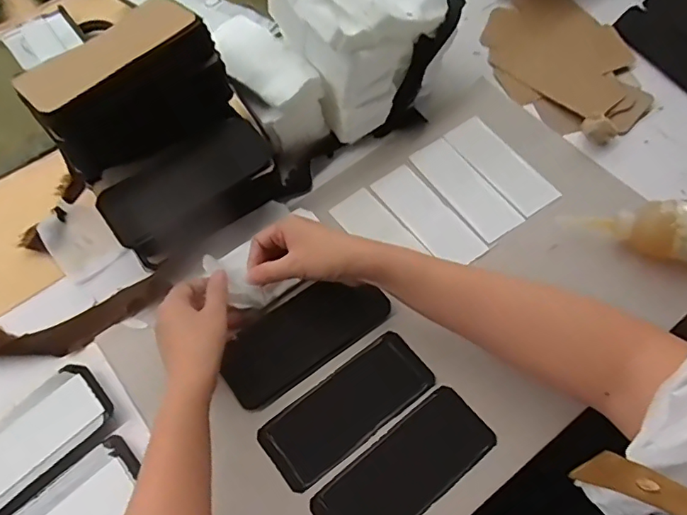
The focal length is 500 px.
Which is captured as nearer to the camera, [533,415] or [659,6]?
[533,415]

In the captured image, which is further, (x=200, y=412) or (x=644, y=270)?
(x=644, y=270)

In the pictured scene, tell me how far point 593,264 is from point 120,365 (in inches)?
19.35

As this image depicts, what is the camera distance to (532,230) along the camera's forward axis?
0.538m

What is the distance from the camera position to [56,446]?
454mm

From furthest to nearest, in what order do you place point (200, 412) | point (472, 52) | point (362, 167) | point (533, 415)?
point (472, 52), point (362, 167), point (533, 415), point (200, 412)

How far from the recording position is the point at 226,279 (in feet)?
1.607

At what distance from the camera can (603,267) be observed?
0.510 meters

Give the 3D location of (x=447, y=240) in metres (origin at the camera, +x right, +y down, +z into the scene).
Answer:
(0.113, -0.016, 0.539)

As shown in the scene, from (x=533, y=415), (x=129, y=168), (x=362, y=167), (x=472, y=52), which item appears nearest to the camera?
(x=533, y=415)

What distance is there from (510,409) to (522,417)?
13 millimetres

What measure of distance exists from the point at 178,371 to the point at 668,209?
0.462 m

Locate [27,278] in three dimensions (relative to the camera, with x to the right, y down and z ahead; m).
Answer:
(-0.344, 0.025, 0.560)

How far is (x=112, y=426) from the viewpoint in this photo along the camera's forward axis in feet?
1.535

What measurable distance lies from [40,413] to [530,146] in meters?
0.585

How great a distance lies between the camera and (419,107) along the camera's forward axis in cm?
63.3

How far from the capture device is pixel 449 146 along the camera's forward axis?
0.600 meters

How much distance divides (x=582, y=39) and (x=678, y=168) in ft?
0.667

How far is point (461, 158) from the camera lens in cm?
58.9

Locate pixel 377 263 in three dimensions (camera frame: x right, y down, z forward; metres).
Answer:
(0.031, 0.007, 0.445)

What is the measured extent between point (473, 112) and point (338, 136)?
16.8 cm

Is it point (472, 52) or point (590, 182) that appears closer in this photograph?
point (590, 182)

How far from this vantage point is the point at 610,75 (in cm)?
62.0
